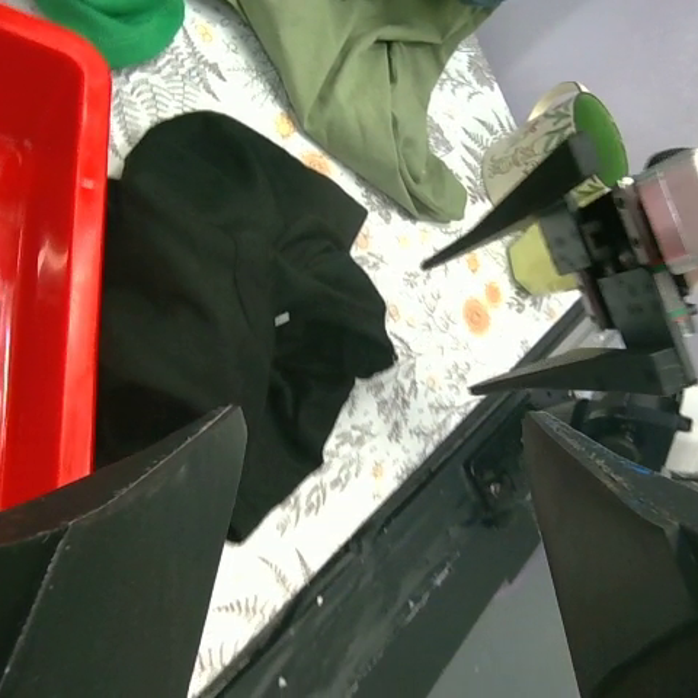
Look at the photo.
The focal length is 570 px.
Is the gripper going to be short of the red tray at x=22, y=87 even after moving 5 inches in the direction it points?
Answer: Yes.
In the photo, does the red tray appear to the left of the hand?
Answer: Yes.
